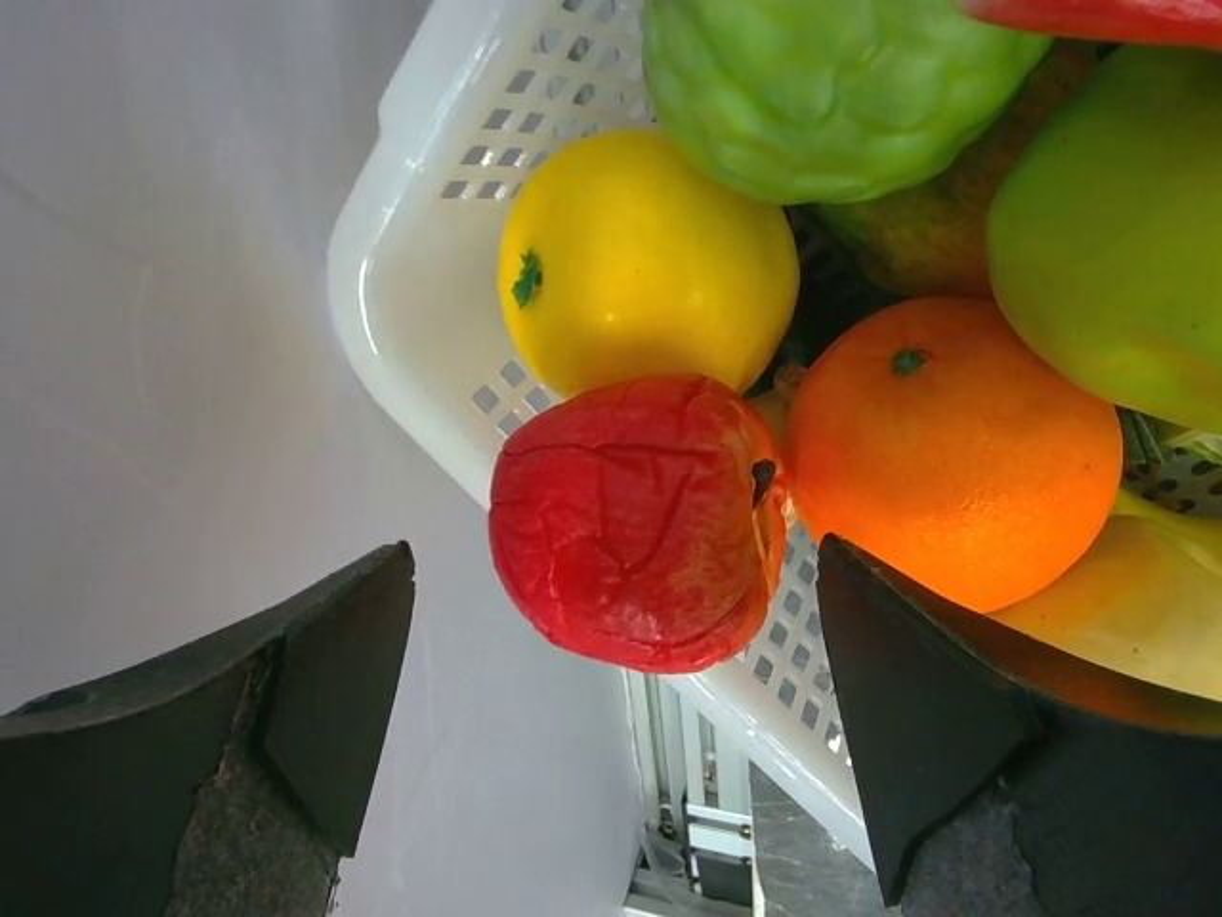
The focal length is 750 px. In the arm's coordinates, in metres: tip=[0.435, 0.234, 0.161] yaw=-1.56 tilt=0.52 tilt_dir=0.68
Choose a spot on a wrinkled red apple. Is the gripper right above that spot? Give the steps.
Wrinkled red apple: pixel (642, 520)
Where the gripper would land: (613, 554)
Gap right in the picture: about 0.007 m
Gap up in the picture: about 0.010 m
Picture right, in the arm's axes = (cos(yaw), sin(yaw)) = (cos(-1.56), sin(-1.56)) = (0.011, -1.000)
Picture up, in the arm's axes = (-sin(yaw), cos(yaw)) = (1.000, 0.011)
Move = gap right * picture right + gap up * picture up = 0.007 * (0.011, -1.000) + 0.010 * (1.000, 0.011) = (0.010, -0.007) m
Target = tip + move = (0.435, 0.234) + (0.010, -0.007) = (0.445, 0.227) m
Length of the move = sqrt(0.010^2 + (-0.007)^2) = 0.012 m
Lined up (within 0.02 m)? 0.012 < 0.02, so yes
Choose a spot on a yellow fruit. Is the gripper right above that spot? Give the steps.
Yellow fruit: pixel (642, 258)
Where the gripper would land: (613, 554)
Gap right in the picture: about -0.009 m, after correcting for the viewing angle (in raw pixels, the point is right of the landing spot)
Gap up in the picture: about 0.048 m
Picture right, in the arm's axes = (cos(yaw), sin(yaw)) = (cos(-1.56), sin(-1.56)) = (0.011, -1.000)
Picture up, in the arm's axes = (-sin(yaw), cos(yaw)) = (1.000, 0.011)
Move = gap right * picture right + gap up * picture up = -0.009 * (0.011, -1.000) + 0.048 * (1.000, 0.011) = (0.048, 0.010) m
Target = tip + move = (0.435, 0.234) + (0.048, 0.010) = (0.483, 0.244) m
Length of the move = sqrt(0.048^2 + 0.010^2) = 0.049 m
Lined up (within 0.02 m)? 0.049 >= 0.02, so no
